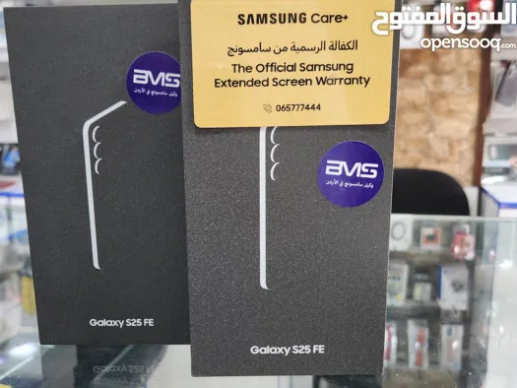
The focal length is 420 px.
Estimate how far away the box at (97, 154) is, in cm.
22.4
